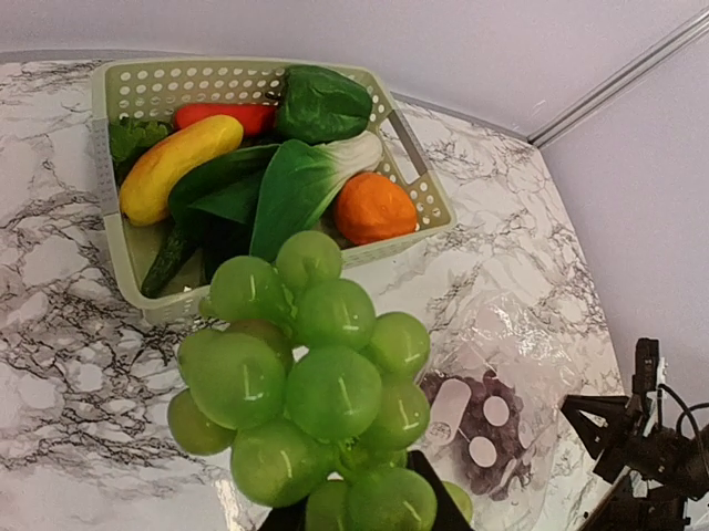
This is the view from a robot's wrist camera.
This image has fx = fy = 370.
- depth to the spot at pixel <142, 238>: 27.1 centimetres
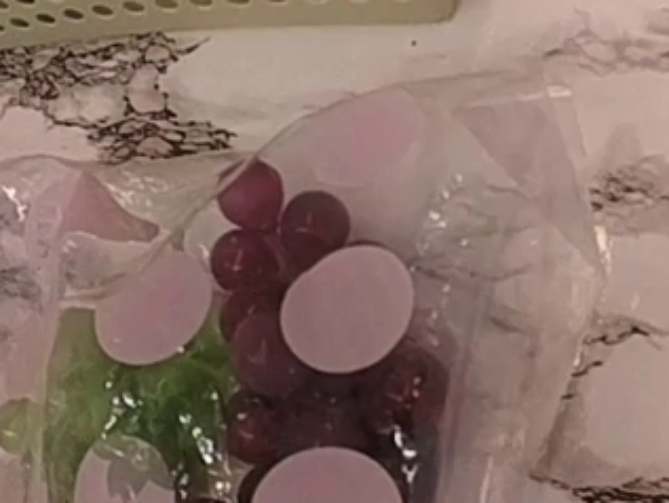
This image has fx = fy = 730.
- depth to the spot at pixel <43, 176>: 28.3 centimetres
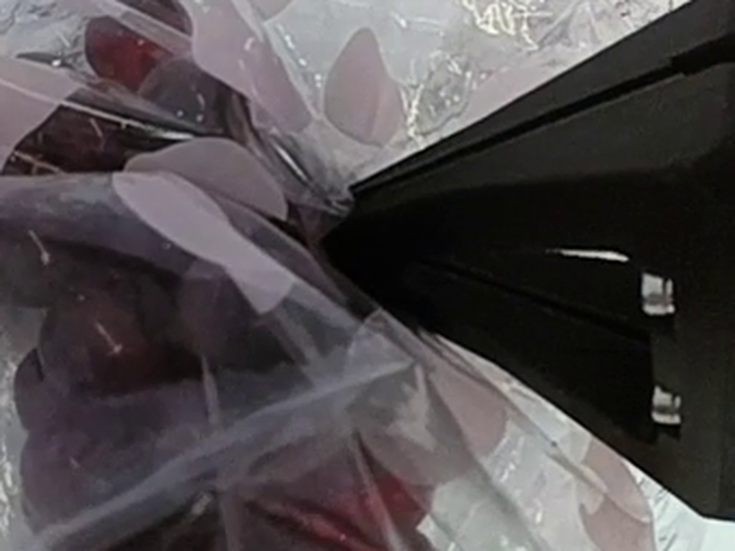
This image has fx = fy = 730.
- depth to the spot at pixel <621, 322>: 11.0 centimetres
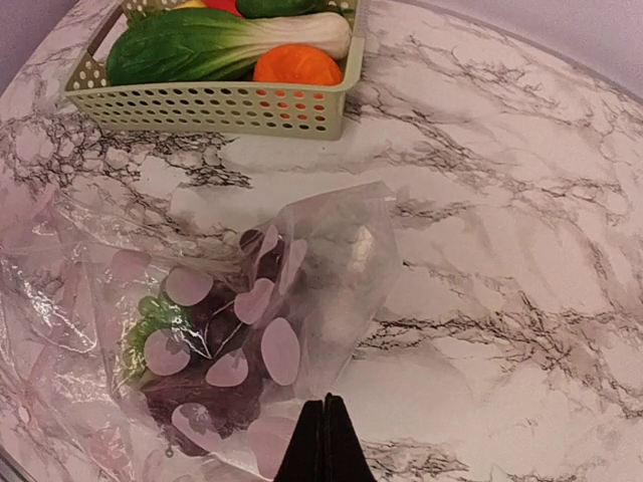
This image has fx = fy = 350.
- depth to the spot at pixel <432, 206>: 28.8 centimetres
